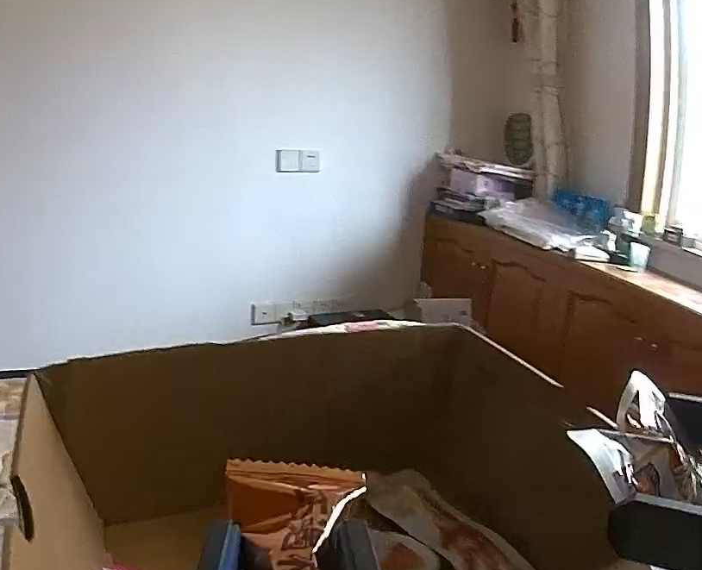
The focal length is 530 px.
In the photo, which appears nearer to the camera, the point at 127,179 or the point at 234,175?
the point at 127,179

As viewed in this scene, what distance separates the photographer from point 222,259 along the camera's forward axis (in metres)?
1.941

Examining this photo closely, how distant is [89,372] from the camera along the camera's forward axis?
0.274 metres

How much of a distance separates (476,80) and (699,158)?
100.8 centimetres

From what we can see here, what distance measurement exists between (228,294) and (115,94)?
0.868m

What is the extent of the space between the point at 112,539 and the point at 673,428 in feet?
1.070

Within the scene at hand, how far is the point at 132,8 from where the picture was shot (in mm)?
1537

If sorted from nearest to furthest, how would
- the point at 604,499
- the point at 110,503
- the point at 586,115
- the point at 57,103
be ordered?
the point at 604,499, the point at 110,503, the point at 57,103, the point at 586,115

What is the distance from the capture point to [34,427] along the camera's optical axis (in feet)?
0.727

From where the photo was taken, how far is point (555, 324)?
5.469ft

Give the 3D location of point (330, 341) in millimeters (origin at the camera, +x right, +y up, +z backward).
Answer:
(-13, -37, -342)

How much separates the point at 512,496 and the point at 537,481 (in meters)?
0.027

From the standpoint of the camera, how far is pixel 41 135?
4.975 ft

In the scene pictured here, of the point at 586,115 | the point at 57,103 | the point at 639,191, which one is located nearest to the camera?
the point at 57,103

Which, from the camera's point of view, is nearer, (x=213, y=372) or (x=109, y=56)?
(x=213, y=372)

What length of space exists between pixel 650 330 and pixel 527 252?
1.790 ft

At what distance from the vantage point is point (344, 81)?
6.434 ft

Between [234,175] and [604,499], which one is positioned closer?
[604,499]

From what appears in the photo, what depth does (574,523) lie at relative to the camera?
282mm

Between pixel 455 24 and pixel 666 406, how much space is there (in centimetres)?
228.6

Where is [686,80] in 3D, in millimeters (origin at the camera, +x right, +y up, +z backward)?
(1271, 849, -1618)

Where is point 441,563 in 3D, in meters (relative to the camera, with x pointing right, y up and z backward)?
(0.060, -0.167, -0.289)

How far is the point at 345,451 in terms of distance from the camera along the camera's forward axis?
371mm
